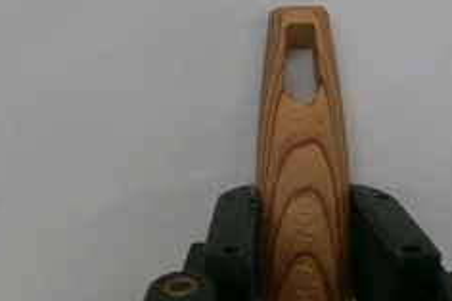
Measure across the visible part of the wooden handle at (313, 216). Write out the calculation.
True size ≈ 1.9 cm
Edge pixels: (261, 216), (349, 216)
Apparent size = 349 − 261 = 88 px
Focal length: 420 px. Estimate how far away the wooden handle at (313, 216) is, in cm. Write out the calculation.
Distance = focal length × true size / apparent size = 420 × 1.9 / 88 = 9.1 cm
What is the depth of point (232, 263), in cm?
7.1
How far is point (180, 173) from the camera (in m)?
0.114
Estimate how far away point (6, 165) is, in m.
0.116
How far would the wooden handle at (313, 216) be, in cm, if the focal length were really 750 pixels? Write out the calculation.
Distance = focal length × true size / apparent size = 750 × 1.9 / 88 = 16.2 cm
